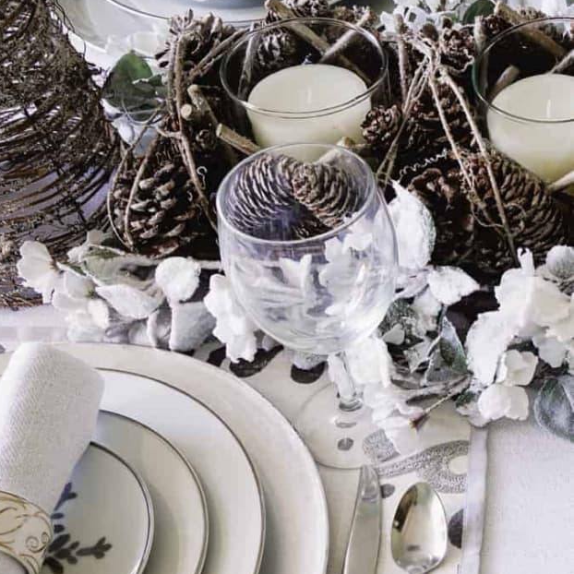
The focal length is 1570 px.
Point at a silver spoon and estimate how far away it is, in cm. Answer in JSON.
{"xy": [417, 563], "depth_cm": 81.7}
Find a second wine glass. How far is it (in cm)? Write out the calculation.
Position in the image: (312, 269)
Edges: (290, 146), (349, 467)
Span in pixels = sqrt((349 - 290)^2 + (467 - 146)^2) = 326 px
Actual span ≈ 17.5 cm
Distance = focal length * actual span / span in pixels = 1570 * 17.5 / 326 = 84.3 cm
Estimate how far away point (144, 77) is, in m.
1.011
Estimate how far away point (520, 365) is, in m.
0.845
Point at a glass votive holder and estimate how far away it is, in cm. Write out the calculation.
Position in the image: (304, 81)
Edges: (226, 92), (386, 68)
Span in pixels = sqrt((386 - 226)^2 + (92 - 68)^2) = 162 px
Actual span ≈ 9.8 cm
Distance = focal length * actual span / span in pixels = 1570 * 9.8 / 162 = 95.0 cm
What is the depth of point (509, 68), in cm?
90.6
